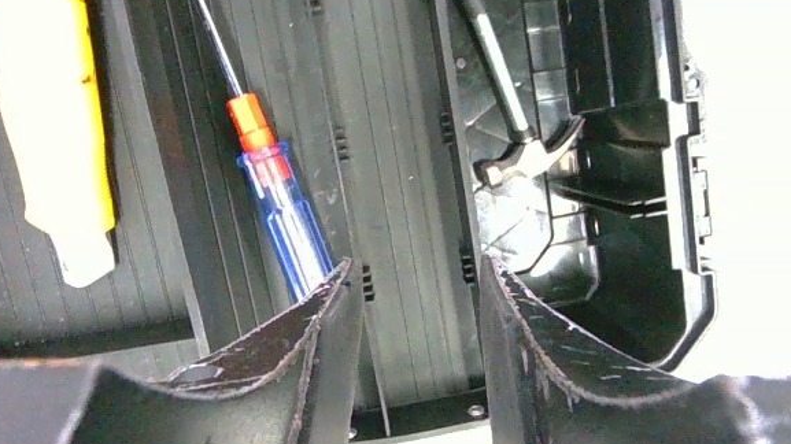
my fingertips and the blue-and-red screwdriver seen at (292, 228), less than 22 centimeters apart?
yep
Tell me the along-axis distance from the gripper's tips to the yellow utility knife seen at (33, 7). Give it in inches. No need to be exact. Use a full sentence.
Ignoring sideways offset, the yellow utility knife seen at (33, 7) is ahead of the fingertips along the gripper's pointing direction by 3 inches.
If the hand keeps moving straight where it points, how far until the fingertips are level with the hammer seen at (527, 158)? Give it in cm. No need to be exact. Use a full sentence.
The remaining forward travel before the fingers are even with the hammer seen at (527, 158) is 19 centimeters.
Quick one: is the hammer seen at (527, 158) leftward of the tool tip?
nope
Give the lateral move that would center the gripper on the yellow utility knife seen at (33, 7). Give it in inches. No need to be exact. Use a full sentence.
In the left-right direction, the yellow utility knife seen at (33, 7) is displaced from the claw by 5 inches left.
